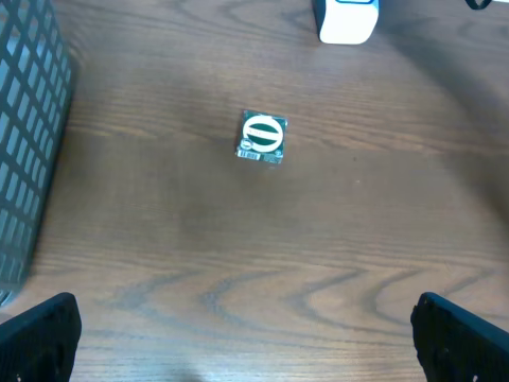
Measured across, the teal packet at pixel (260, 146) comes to 61 millimeters.
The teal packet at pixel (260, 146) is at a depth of 476 millimeters.
